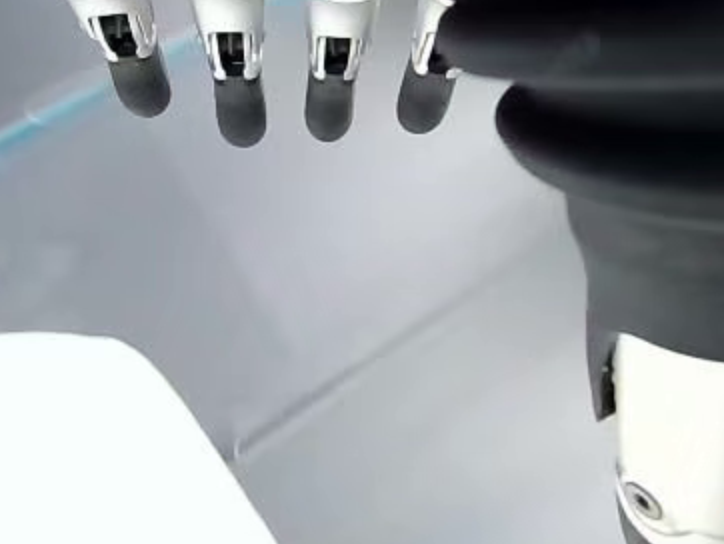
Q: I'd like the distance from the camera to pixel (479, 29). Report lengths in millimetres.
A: around 71 millimetres
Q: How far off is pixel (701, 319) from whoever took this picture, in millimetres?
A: around 89 millimetres
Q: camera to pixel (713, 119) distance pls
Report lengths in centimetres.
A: around 6 centimetres
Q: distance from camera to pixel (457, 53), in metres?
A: around 0.08 metres
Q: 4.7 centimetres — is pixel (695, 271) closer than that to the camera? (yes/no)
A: no
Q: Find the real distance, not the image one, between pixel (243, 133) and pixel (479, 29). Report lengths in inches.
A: around 6 inches
